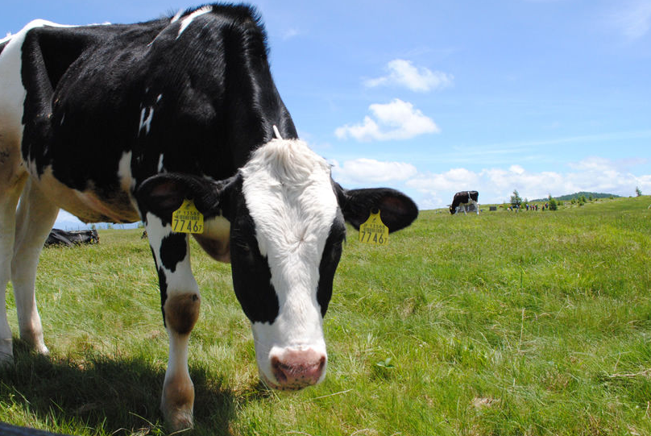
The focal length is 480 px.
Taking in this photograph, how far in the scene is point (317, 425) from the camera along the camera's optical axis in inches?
113

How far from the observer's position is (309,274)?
8.33 ft

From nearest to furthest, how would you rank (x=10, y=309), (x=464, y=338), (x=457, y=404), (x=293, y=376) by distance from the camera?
(x=293, y=376) < (x=457, y=404) < (x=464, y=338) < (x=10, y=309)

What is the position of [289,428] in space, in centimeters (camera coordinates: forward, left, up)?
(290, 22, -126)

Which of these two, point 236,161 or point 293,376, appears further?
point 236,161

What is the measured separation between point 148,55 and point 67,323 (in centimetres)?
296

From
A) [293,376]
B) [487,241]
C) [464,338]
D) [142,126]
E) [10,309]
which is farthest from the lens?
[487,241]

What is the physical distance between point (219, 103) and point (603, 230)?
34.8 ft

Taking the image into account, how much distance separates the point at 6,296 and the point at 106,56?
154 inches

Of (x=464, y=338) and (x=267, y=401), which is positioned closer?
(x=267, y=401)

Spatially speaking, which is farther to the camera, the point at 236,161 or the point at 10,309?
the point at 10,309

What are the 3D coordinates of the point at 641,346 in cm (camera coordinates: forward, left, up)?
(375, -242, -98)

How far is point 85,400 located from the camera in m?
3.34

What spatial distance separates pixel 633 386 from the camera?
10.7 feet

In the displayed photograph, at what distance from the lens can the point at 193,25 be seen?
3.94 metres

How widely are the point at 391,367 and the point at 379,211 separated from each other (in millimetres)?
1208

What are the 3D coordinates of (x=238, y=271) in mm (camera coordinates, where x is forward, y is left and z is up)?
(2757, 500, -311)

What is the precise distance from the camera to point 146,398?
129 inches

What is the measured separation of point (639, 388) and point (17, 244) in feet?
18.6

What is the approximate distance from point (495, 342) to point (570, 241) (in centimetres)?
594

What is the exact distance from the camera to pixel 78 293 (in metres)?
6.05

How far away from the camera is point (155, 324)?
492 cm

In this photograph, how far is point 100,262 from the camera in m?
8.80
